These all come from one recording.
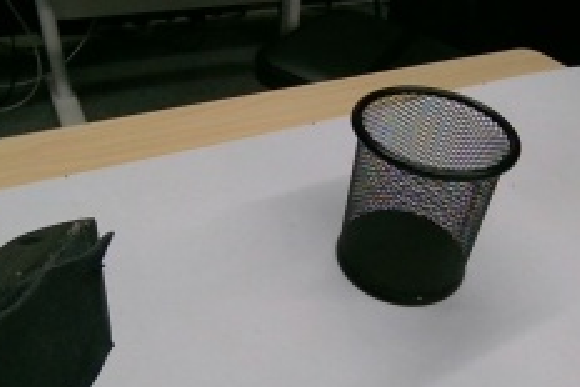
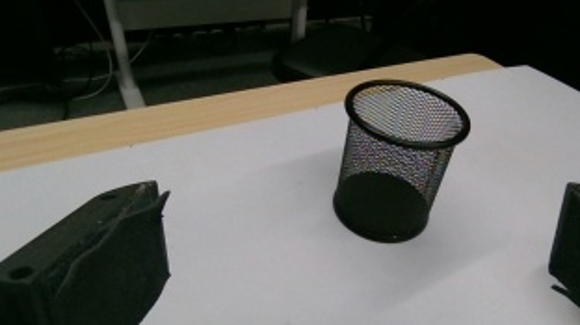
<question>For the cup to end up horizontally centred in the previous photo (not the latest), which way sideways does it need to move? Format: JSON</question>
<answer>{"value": "left"}</answer>
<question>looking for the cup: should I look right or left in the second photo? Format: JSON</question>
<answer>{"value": "right"}</answer>
